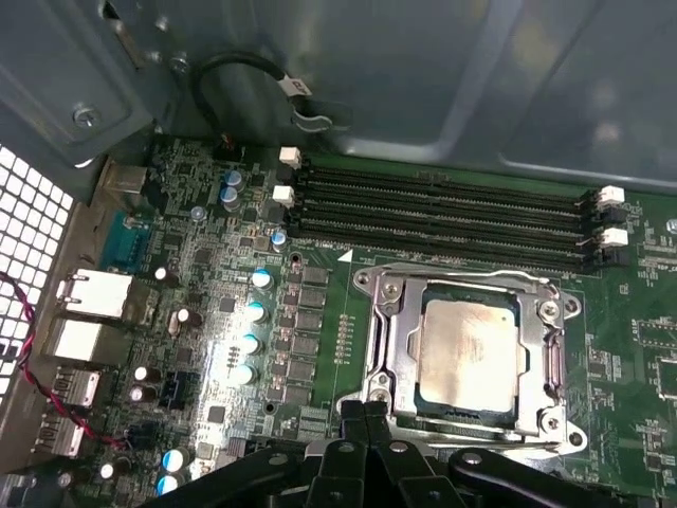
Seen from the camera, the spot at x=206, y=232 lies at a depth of 20 cm.
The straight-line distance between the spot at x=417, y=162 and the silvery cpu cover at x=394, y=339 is 9 cm.
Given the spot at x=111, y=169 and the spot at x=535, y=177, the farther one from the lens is the spot at x=535, y=177.
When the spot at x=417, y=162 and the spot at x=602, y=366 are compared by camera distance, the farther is the spot at x=417, y=162.
